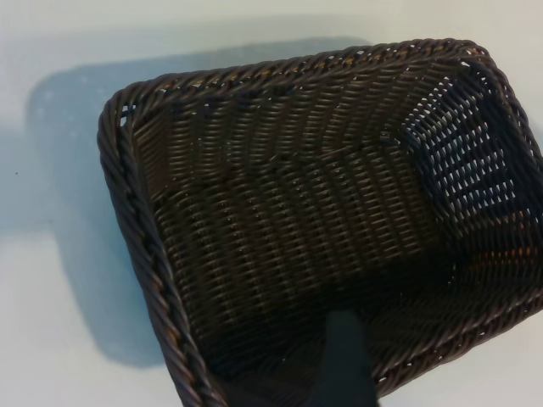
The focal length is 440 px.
Query: Say the depth of the basket at column 322, row 237. In centimetres, please. Number only.
Result: 20.4
Query: Can you tell how far the spot at column 255, row 147 is from the camera? In centimetres, please. Number only.
Result: 17.9
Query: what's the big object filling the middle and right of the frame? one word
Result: Basket
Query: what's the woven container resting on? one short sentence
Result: It is resting on a white surface.
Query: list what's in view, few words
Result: dark woven basket, white surface, blurry dark gripper part at bottom
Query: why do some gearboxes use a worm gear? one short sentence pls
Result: A worm gear gives a large speed reduction in a compact space and often resists being driven backwards.
